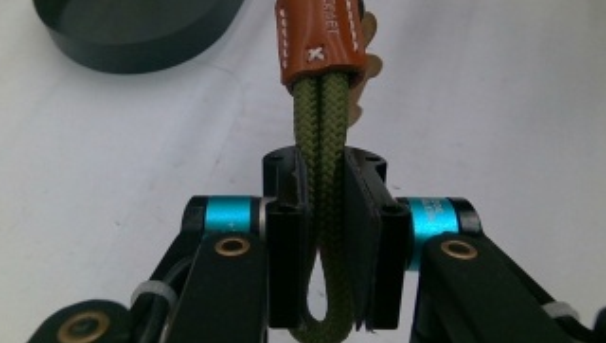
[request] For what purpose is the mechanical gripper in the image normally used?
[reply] Grasping and holding objects.
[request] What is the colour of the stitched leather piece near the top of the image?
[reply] The stitched leather piece is reddish brown.
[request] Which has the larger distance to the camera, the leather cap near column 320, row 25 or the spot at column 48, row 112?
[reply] the spot at column 48, row 112
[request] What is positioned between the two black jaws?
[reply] A looped, braided cord.
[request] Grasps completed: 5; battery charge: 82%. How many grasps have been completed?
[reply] A total of 5 grasps have been completed.
